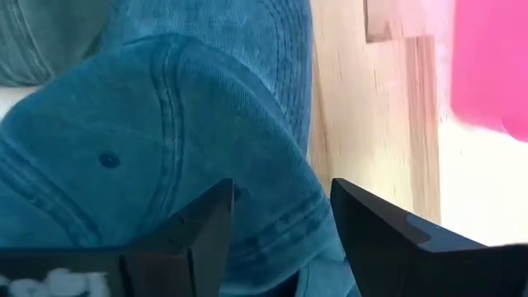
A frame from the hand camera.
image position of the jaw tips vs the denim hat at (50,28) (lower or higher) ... lower
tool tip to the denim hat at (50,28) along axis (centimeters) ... 8.0
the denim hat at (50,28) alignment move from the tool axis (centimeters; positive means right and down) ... [-13.9, -6.7]
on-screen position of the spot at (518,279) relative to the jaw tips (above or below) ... below
